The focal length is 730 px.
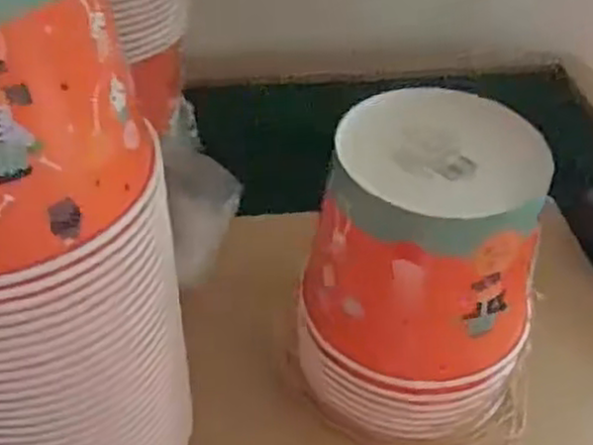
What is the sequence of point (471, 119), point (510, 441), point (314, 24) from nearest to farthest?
1. point (471, 119)
2. point (510, 441)
3. point (314, 24)

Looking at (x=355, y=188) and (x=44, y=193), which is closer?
(x=44, y=193)

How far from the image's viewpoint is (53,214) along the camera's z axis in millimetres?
307

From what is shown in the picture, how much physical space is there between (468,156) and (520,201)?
1.81 inches

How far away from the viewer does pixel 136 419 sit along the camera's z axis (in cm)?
42.6

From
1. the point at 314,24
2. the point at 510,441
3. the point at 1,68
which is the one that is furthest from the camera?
the point at 314,24

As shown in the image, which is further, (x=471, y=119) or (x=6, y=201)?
(x=471, y=119)

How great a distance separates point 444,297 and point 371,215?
68 millimetres

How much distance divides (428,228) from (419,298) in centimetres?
5.0

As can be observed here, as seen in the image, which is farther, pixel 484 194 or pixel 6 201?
pixel 484 194

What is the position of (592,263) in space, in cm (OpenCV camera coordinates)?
(25.9, 3.5, 64.1)

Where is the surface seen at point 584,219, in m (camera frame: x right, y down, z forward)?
(0.256, -0.003, 0.650)

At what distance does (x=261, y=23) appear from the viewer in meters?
0.958

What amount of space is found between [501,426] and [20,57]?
417 mm

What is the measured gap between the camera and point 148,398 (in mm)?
430

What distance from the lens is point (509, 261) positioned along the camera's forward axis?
42.9 cm

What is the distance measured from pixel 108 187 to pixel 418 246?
17.8 cm

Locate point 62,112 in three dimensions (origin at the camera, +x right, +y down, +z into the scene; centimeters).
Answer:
(-9.4, -4.4, 29.2)

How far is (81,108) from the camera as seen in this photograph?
0.298m

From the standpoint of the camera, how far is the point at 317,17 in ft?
3.154

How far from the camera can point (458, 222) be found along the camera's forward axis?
404 millimetres

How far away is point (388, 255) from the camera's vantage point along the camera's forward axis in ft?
1.376

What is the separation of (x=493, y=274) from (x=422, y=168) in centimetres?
7.4
